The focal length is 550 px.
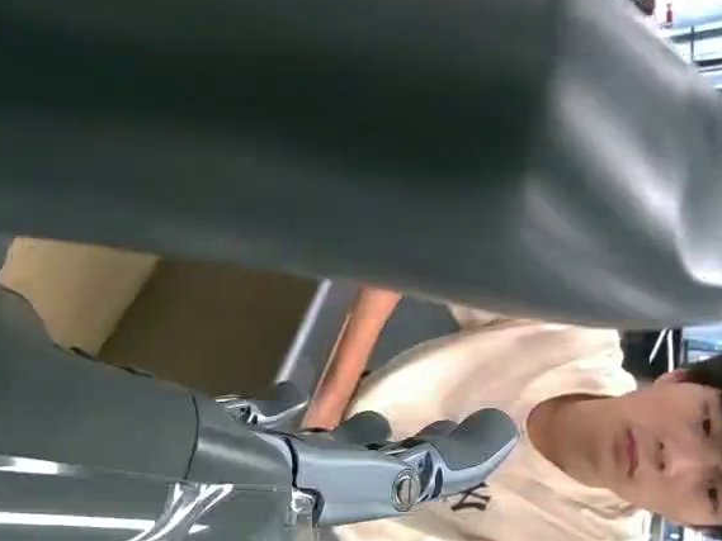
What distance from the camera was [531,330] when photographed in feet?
2.684

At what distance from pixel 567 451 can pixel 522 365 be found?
14.9cm

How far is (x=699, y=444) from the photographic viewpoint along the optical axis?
0.534m

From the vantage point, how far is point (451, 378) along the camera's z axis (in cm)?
85.4

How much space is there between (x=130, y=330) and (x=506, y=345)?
58.1cm

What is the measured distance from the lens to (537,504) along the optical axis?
71.3 cm

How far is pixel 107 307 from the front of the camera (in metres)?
0.415

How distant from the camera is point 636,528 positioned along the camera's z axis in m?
0.698

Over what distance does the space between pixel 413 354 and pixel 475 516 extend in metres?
0.261

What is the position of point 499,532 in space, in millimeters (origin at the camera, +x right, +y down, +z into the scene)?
(184, 350, 716)

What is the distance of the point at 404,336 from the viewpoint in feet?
2.961

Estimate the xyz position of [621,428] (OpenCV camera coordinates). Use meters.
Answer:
(0.286, 0.174, 0.591)

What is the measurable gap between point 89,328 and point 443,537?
611mm

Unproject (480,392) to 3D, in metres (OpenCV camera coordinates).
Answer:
(0.178, 0.182, 0.813)

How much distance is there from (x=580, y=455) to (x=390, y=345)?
0.347 meters

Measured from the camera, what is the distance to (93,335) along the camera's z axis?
0.403 m

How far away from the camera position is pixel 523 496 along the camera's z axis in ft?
2.379
